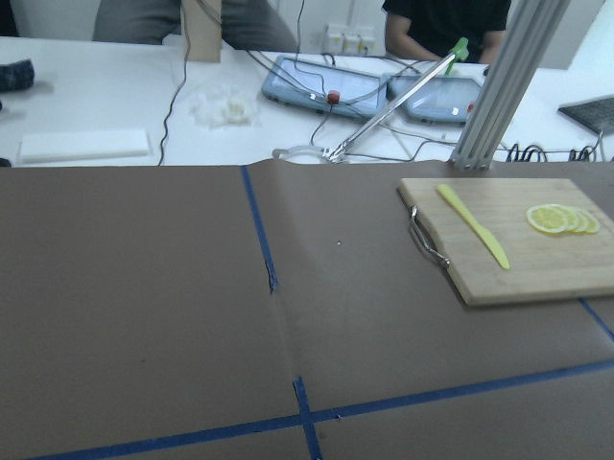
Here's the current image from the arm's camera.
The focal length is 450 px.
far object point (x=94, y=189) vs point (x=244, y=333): point (x=94, y=189)
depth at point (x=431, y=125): 1.110 m
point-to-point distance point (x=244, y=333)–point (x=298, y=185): 0.273 m
